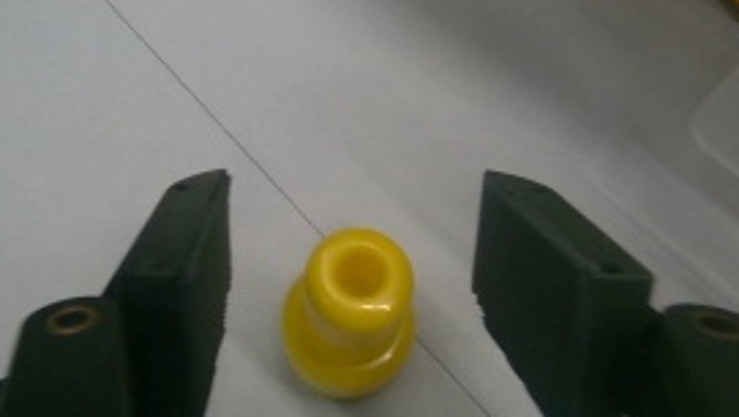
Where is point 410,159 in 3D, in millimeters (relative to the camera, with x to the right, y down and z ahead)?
(10, -12, 151)

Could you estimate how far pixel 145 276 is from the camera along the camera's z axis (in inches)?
2.56

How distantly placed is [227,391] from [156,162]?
0.195 ft

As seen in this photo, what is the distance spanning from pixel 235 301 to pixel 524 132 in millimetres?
85

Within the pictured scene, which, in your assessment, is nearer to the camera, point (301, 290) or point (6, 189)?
point (301, 290)

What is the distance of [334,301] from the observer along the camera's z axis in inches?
3.63

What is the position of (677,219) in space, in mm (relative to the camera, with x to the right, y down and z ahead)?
(73, 2, 150)

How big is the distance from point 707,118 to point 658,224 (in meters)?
0.034

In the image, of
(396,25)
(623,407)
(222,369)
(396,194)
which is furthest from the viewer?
(396,25)

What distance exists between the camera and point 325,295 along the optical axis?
0.092 m

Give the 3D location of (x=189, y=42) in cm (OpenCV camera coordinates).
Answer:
(-5.1, -4.7, 16.2)

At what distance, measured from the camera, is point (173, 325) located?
0.217 ft

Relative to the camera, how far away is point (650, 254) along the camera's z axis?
5.71 inches

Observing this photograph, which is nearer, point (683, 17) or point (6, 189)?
point (6, 189)

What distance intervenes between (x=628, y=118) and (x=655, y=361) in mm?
109

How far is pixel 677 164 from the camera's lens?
15.8cm

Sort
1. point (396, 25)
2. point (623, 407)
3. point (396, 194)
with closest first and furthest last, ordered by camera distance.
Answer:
point (623, 407), point (396, 194), point (396, 25)

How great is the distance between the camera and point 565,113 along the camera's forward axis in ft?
0.533

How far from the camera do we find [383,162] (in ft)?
0.491

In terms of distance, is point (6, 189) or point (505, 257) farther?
point (6, 189)

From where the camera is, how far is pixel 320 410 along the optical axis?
0.397 ft

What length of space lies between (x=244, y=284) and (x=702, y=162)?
0.388ft

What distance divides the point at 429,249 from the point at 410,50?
0.199ft
